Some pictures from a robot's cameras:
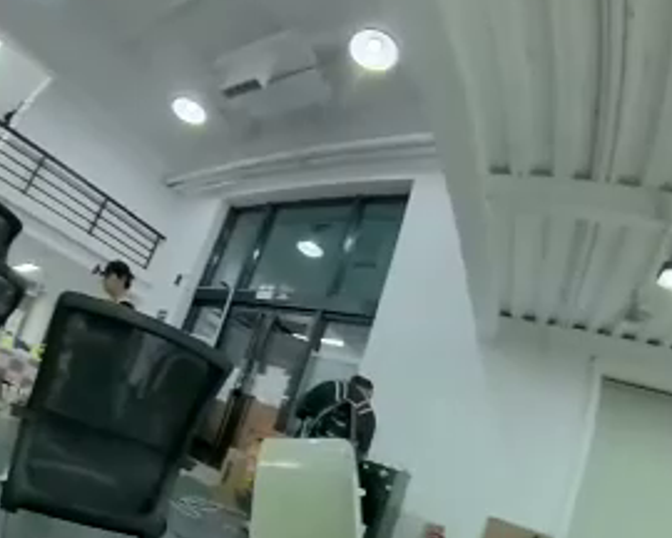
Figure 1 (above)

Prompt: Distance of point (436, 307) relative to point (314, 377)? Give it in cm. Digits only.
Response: 181

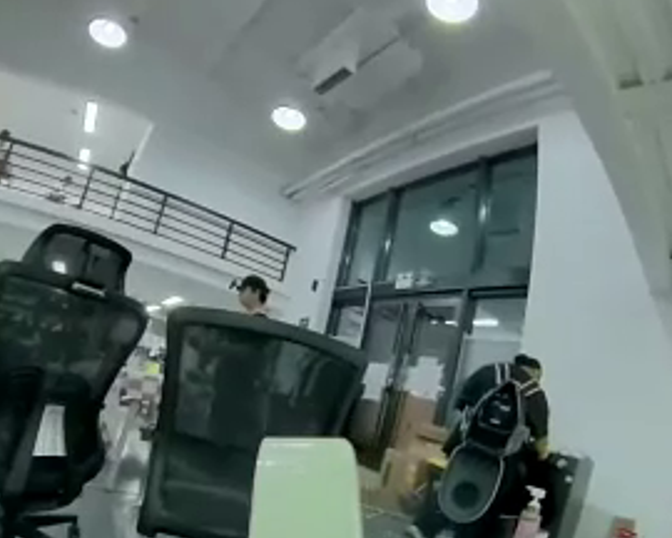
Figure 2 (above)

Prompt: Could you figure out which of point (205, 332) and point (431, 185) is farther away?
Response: point (431, 185)

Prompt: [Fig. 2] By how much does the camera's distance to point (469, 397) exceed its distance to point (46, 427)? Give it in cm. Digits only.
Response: 152

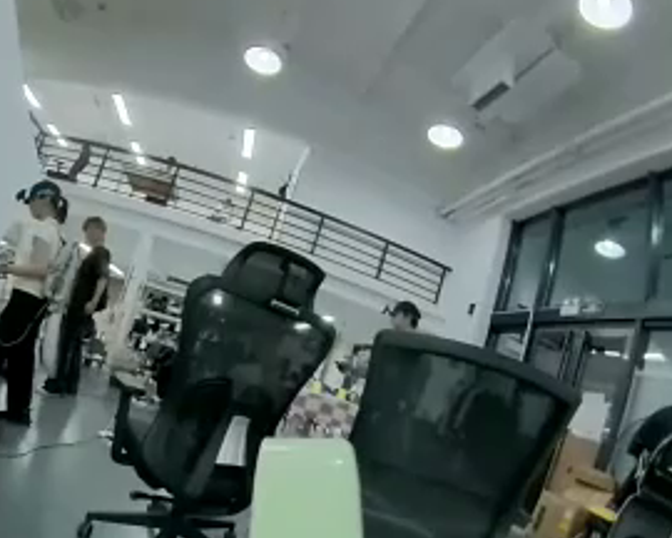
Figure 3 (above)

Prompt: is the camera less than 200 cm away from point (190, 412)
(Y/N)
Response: Y

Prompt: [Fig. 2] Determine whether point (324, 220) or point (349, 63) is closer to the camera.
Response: point (349, 63)

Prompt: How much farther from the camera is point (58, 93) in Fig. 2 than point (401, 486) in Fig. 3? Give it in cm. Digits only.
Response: 455

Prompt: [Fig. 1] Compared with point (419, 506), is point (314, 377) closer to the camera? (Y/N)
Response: N

